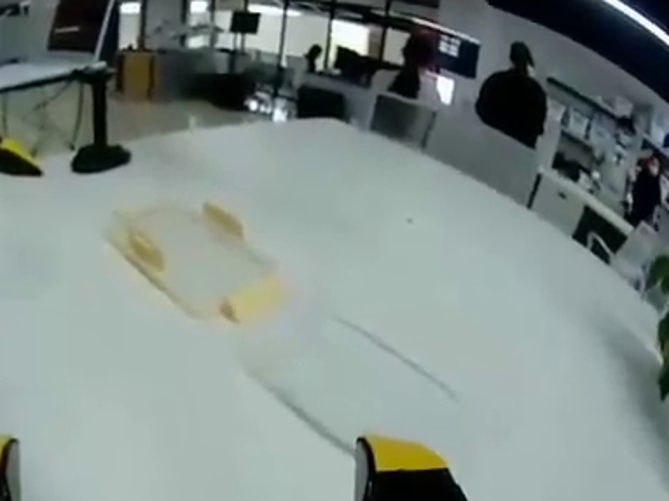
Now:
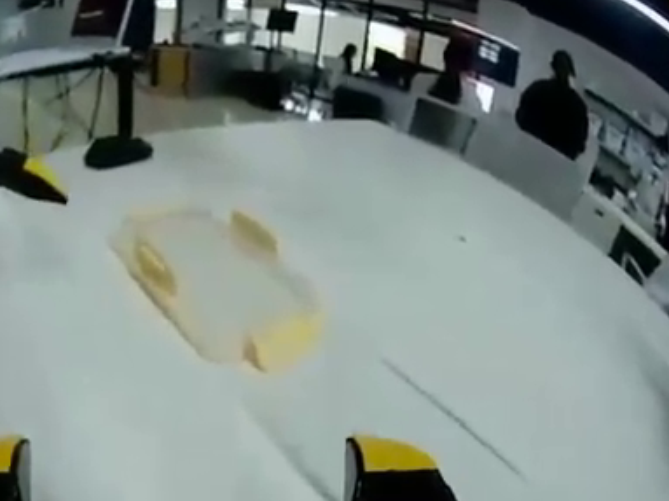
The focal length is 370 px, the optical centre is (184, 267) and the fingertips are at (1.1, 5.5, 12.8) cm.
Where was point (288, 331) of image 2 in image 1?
[258, 295]
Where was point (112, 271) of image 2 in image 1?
[106, 257]
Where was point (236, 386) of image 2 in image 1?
[220, 339]
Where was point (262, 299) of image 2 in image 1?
[235, 272]
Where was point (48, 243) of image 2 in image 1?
[44, 236]
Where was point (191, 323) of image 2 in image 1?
[177, 289]
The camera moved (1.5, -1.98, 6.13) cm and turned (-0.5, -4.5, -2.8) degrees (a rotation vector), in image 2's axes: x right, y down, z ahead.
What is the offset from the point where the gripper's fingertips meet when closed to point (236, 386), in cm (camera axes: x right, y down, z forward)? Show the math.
Same point in image 1: (220, 339)
Lens distortion: too large to triangulate
Estimated depth ≈ 21.2 cm
Right of the camera ≈ 3.1 cm
Down from the camera ≈ 7.1 cm
Offset = (right, down, depth) − fingertips = (3.1, 7.1, 21.2) − (1.1, 5.5, 12.8) = (2.0, 1.6, 8.4) cm
Would the fingertips close on that exact spot? no
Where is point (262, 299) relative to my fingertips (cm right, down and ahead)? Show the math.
Same point in image 1: (235, 272)
Lens distortion: small
Without the rotation = (235, 272) rotated by (0.5, 4.5, 2.8) degrees = (265, 272)
Disparity in y = 272 − 299 = -27 px
Pixels from centre = 272 − 267 = 5 px
Depth = (focal length × move down − pixels from centre × move ahead) ÷ disparity = (370 × (-1.98) − 5 × 6.13) ÷ (-27) = (-732.6 − 30.65) ÷ (-27) = -763.25 ÷ (-27) = 28.3 cm
Right of the camera = (x − centre x) × depth ÷ focal length = (262 − 184) × 28.3 ÷ 370 = 6.0 cm
Down from the camera = (y − centre y) × depth ÷ focal length = (299 − 267) × 28.3 ÷ 370 = 2.4 cm
Offset = (right, down, depth) − fingertips = (6.0, 2.4, 28.3) − (1.1, 5.5, 12.8) = (4.9, -3.1, 15.5) cm
Would the fingertips close on that exact spot? no
